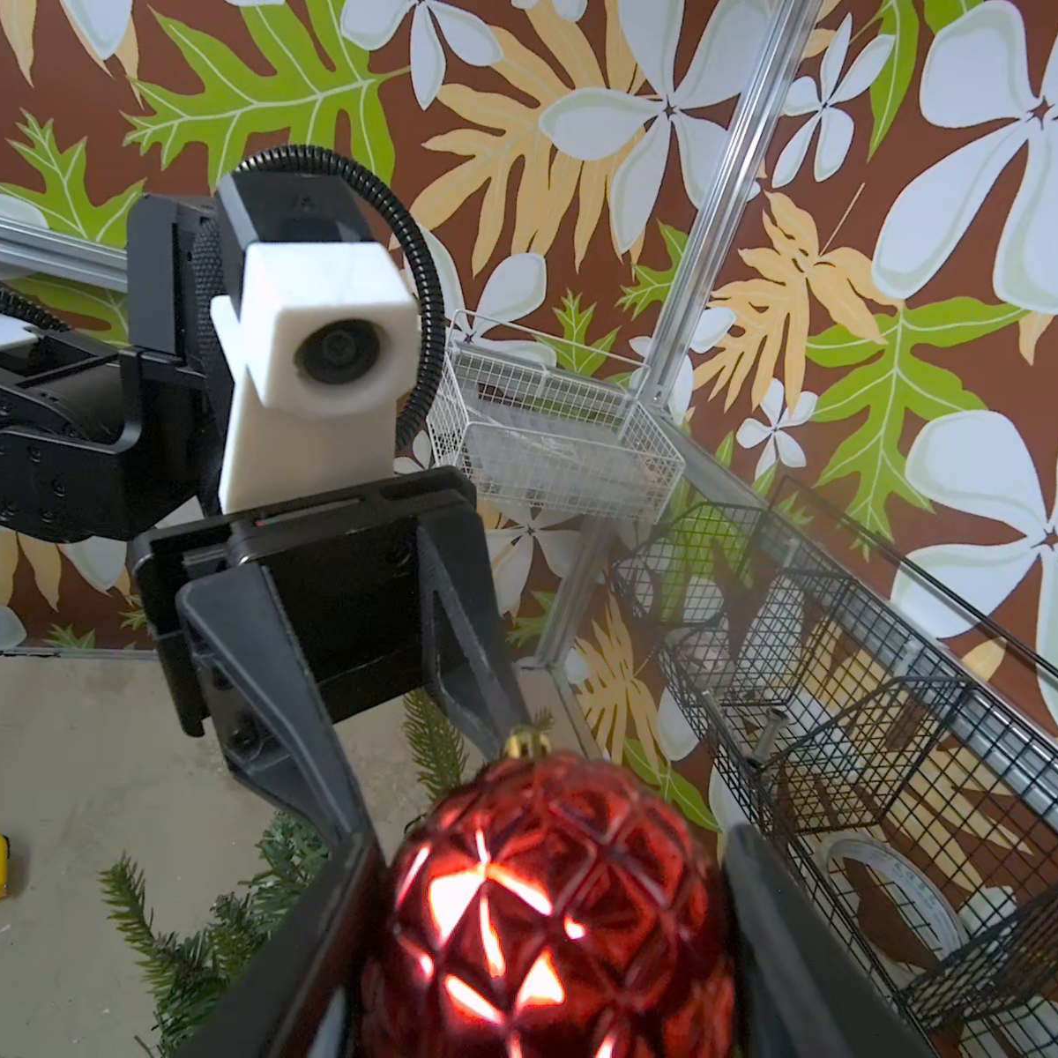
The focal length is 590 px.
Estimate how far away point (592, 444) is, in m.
0.69
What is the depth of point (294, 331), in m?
0.12
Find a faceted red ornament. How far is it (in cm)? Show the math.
Pixel: (550, 949)
Opposite edges: (392, 905), (725, 905)
Span in the image = 725 - 392 = 333 px
Physical span ≈ 4.3 cm
Distance from the camera = focal length * physical span / span in the image = 590 * 4.3 / 333 = 7.6 cm
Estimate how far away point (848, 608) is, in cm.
46.7
